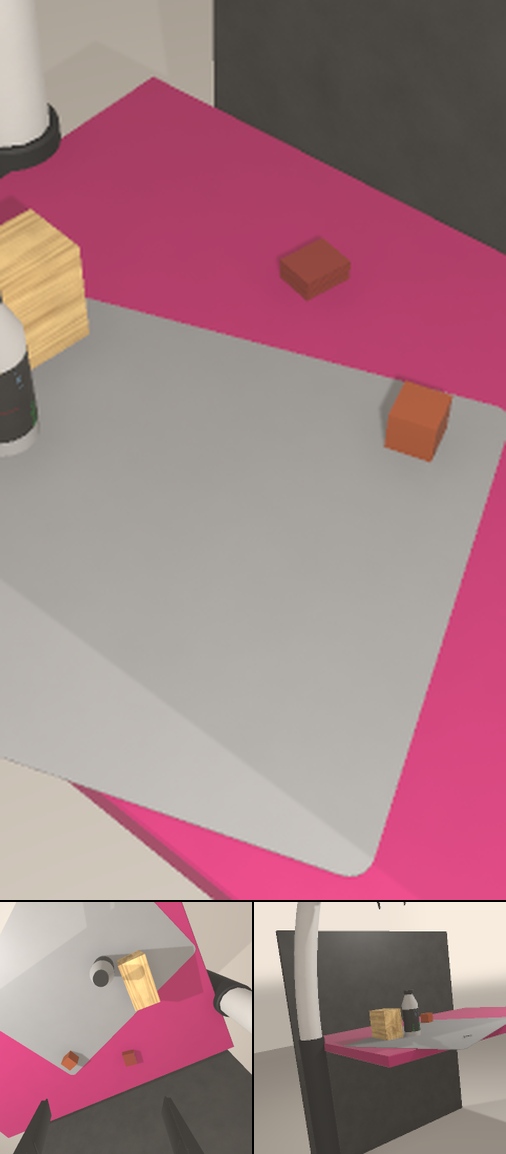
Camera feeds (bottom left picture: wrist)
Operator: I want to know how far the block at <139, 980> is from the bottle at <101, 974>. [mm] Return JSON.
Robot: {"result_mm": 96}
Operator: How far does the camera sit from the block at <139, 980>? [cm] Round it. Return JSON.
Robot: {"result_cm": 41}
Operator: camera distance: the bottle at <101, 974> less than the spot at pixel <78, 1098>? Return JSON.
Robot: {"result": true}
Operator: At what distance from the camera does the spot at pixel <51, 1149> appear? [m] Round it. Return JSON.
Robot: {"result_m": 0.75}
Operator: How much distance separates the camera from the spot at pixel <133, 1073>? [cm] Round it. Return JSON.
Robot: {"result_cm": 65}
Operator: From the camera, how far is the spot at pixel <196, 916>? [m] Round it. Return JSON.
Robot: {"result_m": 1.02}
